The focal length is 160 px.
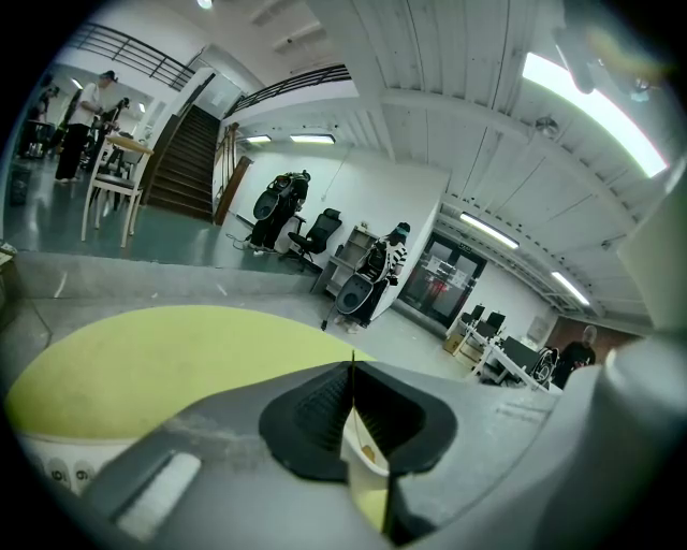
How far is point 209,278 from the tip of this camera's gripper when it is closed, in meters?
1.71

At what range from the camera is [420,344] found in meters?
3.03

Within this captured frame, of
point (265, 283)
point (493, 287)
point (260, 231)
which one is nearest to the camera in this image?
point (265, 283)

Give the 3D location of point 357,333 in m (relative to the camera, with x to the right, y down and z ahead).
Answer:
(0.161, 0.820, 2.262)

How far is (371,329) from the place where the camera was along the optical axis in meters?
2.63

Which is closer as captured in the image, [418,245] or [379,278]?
[379,278]

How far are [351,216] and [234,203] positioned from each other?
420.1cm

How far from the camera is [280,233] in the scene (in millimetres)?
2762

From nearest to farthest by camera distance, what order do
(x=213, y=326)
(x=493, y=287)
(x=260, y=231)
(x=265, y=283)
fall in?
1. (x=213, y=326)
2. (x=265, y=283)
3. (x=260, y=231)
4. (x=493, y=287)

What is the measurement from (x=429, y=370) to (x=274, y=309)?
8.021 ft

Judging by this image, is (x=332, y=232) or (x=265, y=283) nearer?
(x=265, y=283)

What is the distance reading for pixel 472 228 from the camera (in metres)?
3.22

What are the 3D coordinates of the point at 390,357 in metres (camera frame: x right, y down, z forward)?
(0.600, 1.113, 2.070)

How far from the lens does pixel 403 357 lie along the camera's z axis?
87.91 inches

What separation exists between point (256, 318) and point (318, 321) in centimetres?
178.6

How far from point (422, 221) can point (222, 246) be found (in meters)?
2.93

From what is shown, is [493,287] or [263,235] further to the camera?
[493,287]

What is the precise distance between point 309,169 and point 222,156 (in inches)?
92.03

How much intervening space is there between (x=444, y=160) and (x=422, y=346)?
135.16 inches

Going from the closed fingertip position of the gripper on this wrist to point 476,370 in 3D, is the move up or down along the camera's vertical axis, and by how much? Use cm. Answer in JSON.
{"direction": "down", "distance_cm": 148.5}

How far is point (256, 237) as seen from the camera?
7.808 feet

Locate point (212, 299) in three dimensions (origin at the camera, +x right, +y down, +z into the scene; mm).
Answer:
(-1307, 217, 1300)

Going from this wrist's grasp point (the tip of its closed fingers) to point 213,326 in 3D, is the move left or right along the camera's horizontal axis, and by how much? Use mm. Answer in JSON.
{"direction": "left", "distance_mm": 253}

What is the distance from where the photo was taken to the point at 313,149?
332.7 cm

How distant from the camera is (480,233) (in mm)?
3218

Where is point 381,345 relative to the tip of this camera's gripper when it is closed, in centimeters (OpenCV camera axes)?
(50.8, 96.4, 216.1)

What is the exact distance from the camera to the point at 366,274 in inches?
78.02
